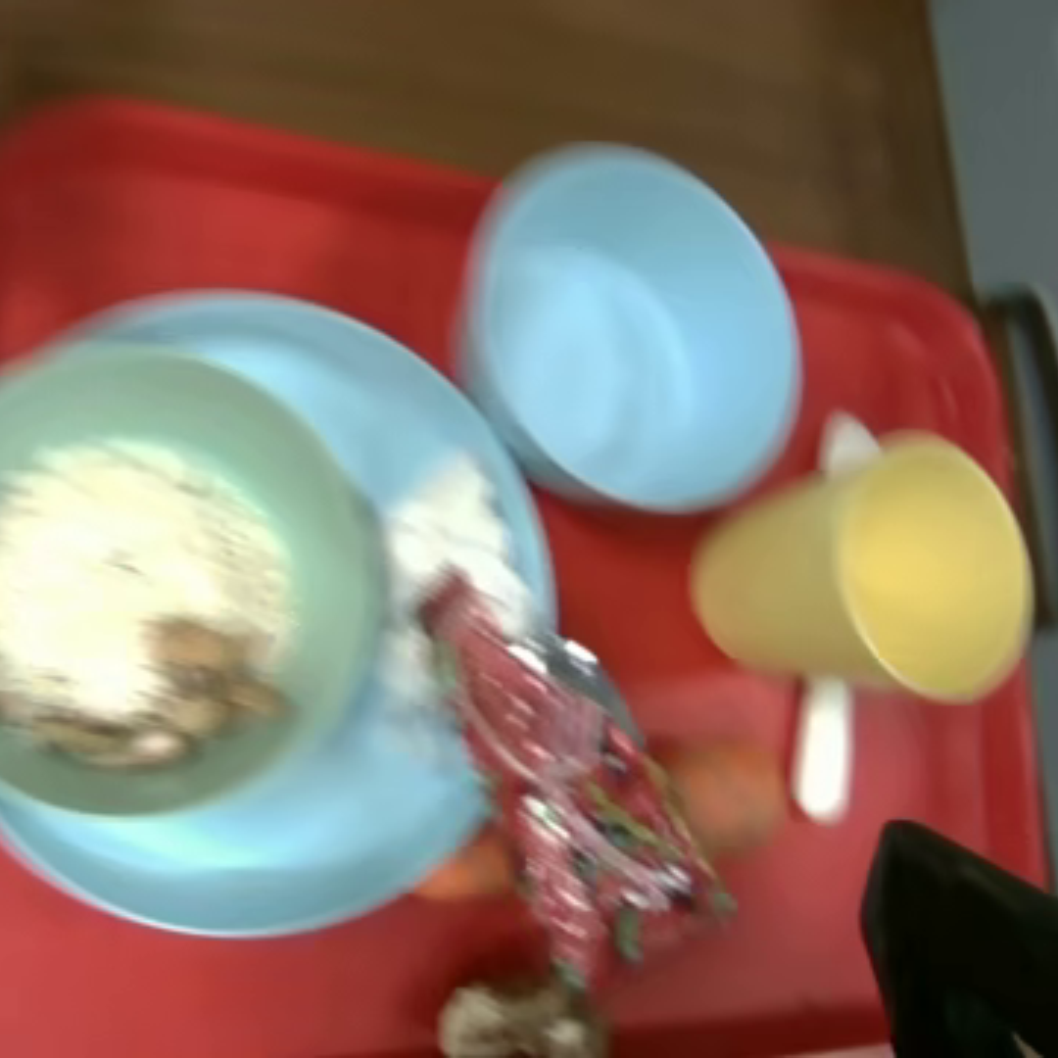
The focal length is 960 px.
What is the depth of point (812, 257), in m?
0.380
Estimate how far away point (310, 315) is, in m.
0.296
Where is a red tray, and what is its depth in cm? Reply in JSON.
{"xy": [136, 201], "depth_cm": 30.2}
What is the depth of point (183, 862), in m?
0.274
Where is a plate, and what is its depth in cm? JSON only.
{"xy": [268, 865], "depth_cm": 28.2}
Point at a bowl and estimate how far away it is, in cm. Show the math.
Position in the image: (124, 395)
Endpoints: (121, 348), (121, 815)
Span in pixels = 815 - 348 = 467 px
Real span ~ 11.9 cm
Depth = focal length * real span / span in pixels = 960 * 11.9 / 467 = 24.5 cm
